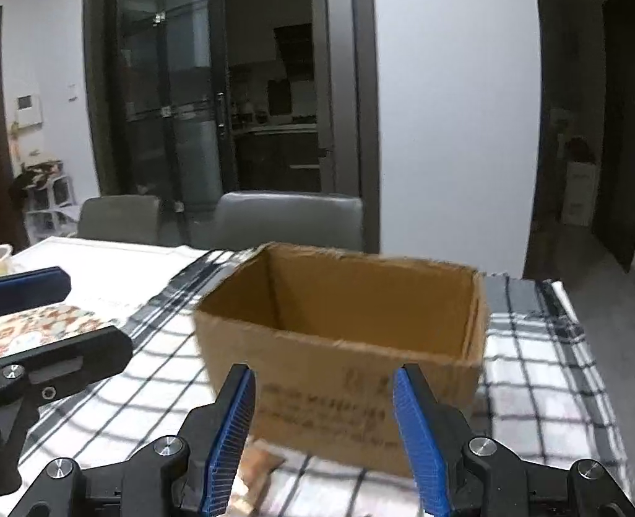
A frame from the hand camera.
the point at [346, 172] distance from viewpoint ... 1.6 meters
3D distance between the point at [142, 80] and the point at [346, 172] ... 1.2 meters
range delta the point at [260, 181] minus the point at [97, 79] ... 2.0 meters
camera-to-point at [366, 217] distance ... 1.5 meters
the point at [142, 80] distance to camera ... 1.7 meters
the point at [499, 96] depth value ... 1.2 meters
